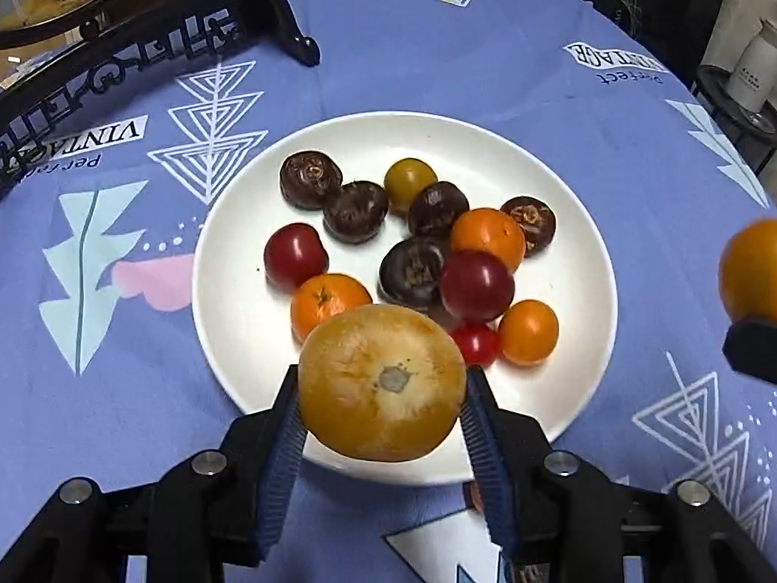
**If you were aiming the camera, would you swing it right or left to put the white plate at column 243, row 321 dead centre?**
left

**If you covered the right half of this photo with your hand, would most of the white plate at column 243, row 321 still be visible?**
yes

